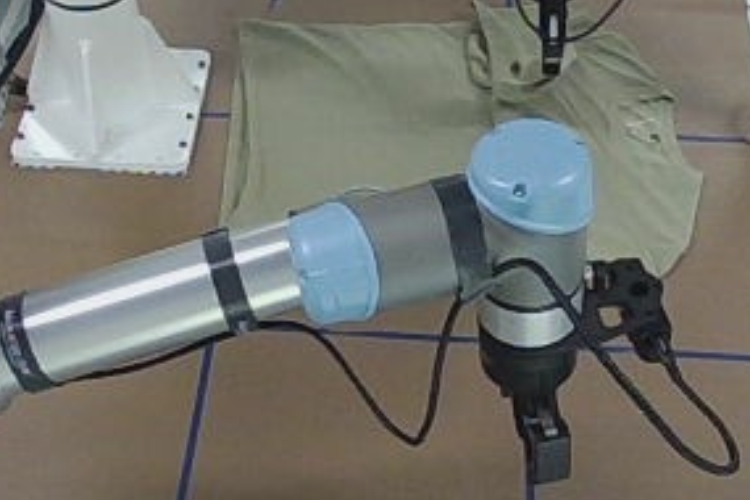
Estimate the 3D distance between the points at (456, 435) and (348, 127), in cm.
55.6
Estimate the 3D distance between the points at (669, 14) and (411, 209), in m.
1.252
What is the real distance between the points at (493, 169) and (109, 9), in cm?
87.4
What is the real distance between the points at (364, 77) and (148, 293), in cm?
91.8
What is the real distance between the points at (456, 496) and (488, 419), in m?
0.113
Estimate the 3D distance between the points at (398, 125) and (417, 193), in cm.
89.5
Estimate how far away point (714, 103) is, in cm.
150.8
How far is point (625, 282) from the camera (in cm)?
71.9
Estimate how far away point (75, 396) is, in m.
1.191
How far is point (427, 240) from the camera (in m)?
0.596
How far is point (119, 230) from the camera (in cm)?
135.1
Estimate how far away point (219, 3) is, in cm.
164.7
